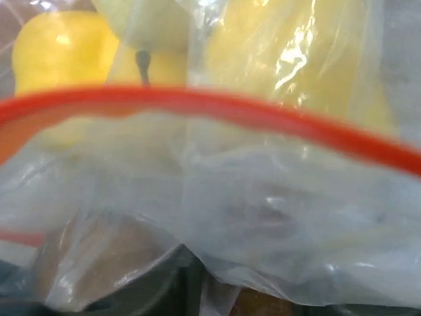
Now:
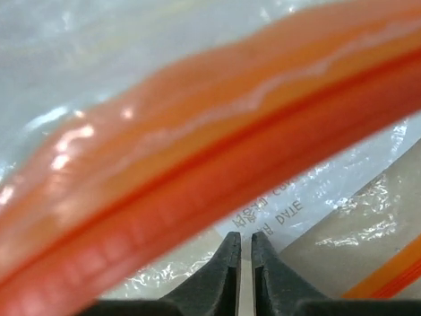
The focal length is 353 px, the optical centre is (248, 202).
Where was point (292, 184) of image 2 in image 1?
out of view
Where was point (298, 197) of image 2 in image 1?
out of view
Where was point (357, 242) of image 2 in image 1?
out of view
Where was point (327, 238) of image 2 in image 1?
out of view
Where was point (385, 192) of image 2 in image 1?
out of view
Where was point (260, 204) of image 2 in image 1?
out of view
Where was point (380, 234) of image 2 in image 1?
out of view
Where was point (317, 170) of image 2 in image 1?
out of view
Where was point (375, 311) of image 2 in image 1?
on the gripper
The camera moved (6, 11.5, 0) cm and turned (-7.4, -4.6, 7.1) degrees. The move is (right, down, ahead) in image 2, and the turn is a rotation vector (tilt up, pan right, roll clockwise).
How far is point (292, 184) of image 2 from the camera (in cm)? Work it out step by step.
Match in image 1: out of view, so can't triangulate
Depth ≈ 15.0 cm
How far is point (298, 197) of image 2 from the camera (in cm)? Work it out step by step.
Match in image 1: out of view, so can't triangulate
Depth ≈ 15.0 cm
